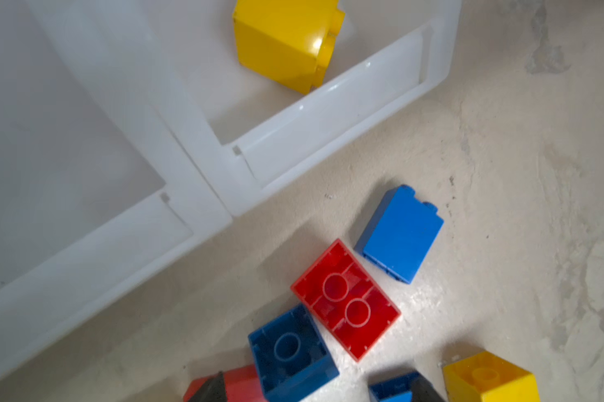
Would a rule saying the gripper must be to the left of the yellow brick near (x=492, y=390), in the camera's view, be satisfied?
Yes
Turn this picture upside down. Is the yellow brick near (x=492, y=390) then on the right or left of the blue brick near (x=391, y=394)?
Left
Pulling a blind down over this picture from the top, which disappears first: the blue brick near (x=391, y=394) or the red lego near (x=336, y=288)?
The red lego
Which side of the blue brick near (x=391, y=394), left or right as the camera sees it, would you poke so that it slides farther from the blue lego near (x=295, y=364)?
Left
